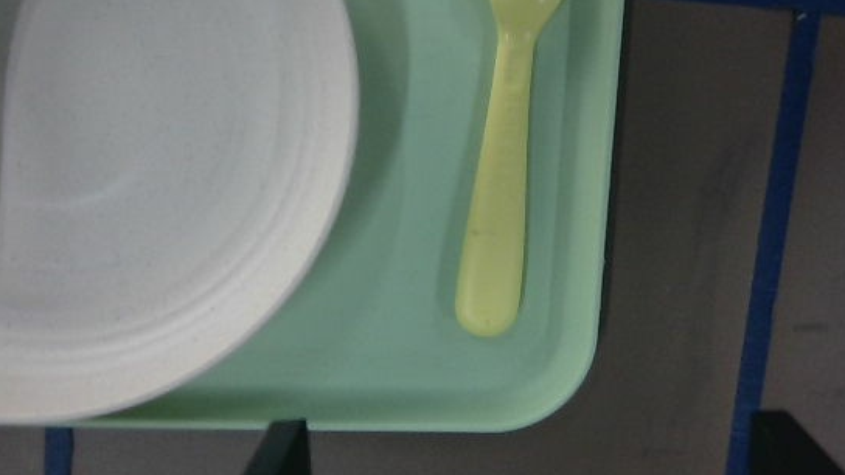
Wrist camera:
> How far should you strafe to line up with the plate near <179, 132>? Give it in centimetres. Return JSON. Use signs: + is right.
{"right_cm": -10.8}
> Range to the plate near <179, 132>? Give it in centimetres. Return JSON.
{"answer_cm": 23.5}
